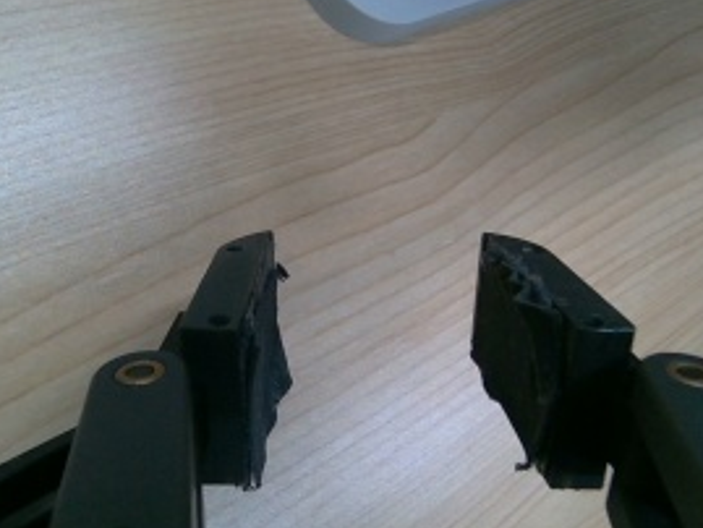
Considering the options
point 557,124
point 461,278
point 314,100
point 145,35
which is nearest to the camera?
point 145,35

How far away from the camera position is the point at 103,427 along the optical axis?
0.202 feet

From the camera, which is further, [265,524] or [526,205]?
[526,205]

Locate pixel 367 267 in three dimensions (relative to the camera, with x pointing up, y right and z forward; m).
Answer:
(-0.001, 0.004, 0.152)

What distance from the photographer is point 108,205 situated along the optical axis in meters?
0.121

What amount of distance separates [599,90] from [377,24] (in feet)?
0.311

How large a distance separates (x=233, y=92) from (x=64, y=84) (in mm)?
38

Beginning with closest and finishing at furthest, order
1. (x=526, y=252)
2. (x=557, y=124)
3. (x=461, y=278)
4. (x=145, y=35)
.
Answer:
1. (x=526, y=252)
2. (x=145, y=35)
3. (x=461, y=278)
4. (x=557, y=124)

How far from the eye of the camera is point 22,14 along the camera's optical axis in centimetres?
11.4

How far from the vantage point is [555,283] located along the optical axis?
8.6 centimetres

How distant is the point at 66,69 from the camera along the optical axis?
0.386ft

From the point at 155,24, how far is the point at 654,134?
0.178 metres

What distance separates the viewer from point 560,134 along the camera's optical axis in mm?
190

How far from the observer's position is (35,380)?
113 millimetres

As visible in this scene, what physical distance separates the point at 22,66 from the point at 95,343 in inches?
2.34

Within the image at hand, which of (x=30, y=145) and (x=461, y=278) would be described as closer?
(x=30, y=145)

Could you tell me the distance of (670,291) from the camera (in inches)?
8.48

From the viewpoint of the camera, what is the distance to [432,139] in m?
0.164

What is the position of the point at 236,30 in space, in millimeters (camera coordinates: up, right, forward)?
(57, -28, 137)

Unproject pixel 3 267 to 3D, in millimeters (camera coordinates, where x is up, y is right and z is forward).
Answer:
(-1, -70, 111)

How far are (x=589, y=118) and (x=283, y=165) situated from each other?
11.5 centimetres

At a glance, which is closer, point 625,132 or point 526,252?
point 526,252

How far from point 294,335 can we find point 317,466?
3.4 centimetres
